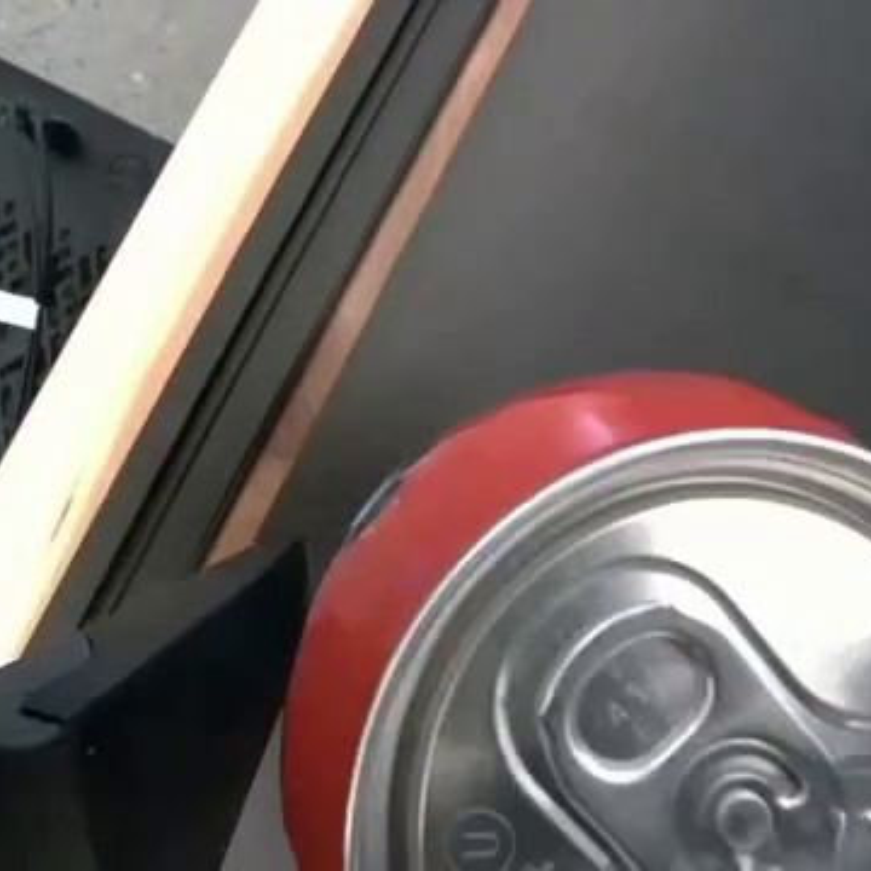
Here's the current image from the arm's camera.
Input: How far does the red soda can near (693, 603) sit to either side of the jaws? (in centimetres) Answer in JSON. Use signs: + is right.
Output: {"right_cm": 0.7}
